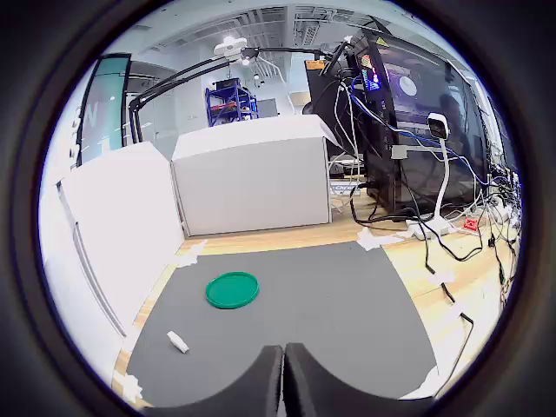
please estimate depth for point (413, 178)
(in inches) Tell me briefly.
Looking through the camera, point (413, 178) is about 18.1 in away.

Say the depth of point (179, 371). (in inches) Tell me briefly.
The distance between the lens and point (179, 371) is 7.8 in.

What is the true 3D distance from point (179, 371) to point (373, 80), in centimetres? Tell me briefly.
Straight-line distance, point (179, 371) to point (373, 80): 63.6 cm.

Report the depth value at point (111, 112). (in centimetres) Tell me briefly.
From the viewpoint of this photo, point (111, 112) is 188.7 cm away.

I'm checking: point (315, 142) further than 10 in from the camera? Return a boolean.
true

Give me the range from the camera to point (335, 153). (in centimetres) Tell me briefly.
The z-distance from the camera to point (335, 153) is 59.4 cm.

